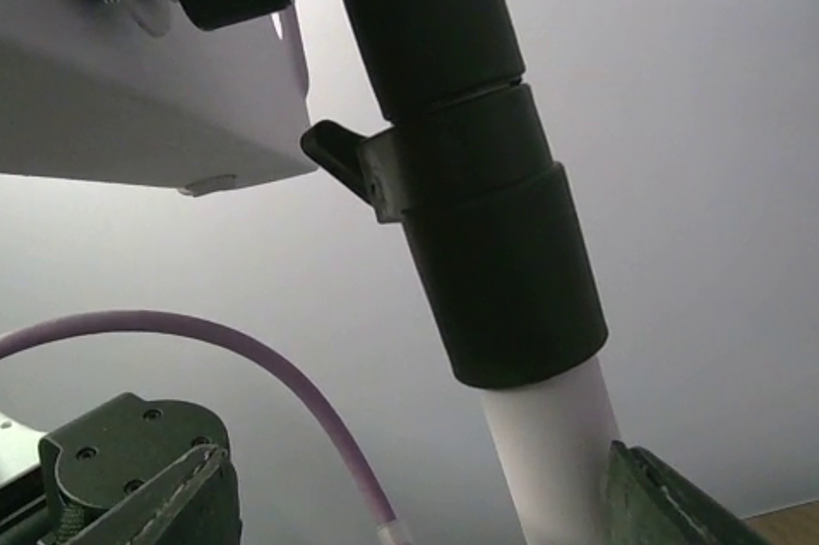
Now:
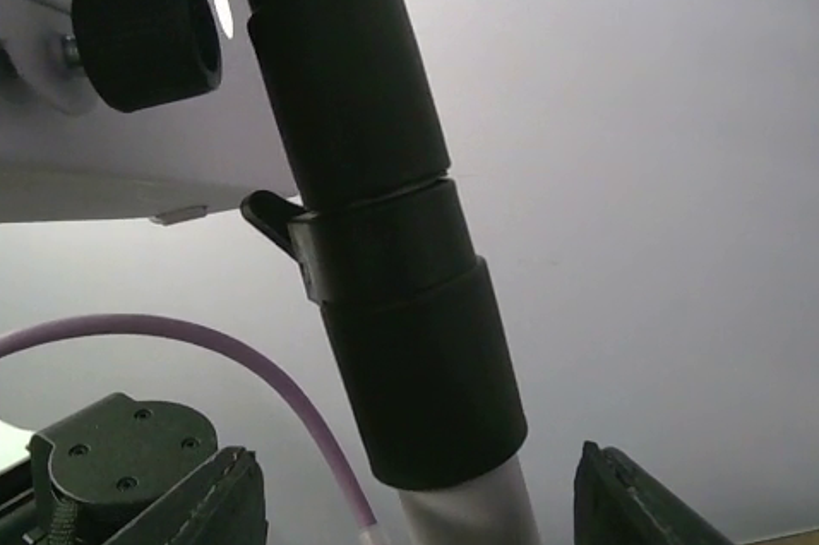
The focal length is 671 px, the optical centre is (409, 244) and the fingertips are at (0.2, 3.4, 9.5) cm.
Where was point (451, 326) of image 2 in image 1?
[534, 229]
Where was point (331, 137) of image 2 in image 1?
[411, 45]
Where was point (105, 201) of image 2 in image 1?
[154, 154]
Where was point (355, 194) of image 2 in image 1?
[437, 94]
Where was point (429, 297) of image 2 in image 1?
[509, 194]
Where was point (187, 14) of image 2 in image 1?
out of view
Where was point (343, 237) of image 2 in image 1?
[425, 137]
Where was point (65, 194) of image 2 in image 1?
[123, 138]
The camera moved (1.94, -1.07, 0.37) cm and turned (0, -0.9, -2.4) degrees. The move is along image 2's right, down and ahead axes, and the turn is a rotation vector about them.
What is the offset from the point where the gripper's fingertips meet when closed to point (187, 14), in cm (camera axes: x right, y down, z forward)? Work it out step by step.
Match in image 1: out of view, so can't triangulate
Depth ≈ 8.8 cm
Right of the camera = (x - centre x) × depth / focal length = (187 - 409) × 8.8 / 671 = -2.9 cm
Down from the camera = (y - centre y) × depth / focal length = (14 - 244) × 8.8 / 671 = -3.0 cm
Offset = (right, down, depth) - fingertips = (-2.9, -3.0, 8.8) - (0.2, 3.4, 9.5) = (-3.1, -6.4, -0.7) cm
Between the fingers? no
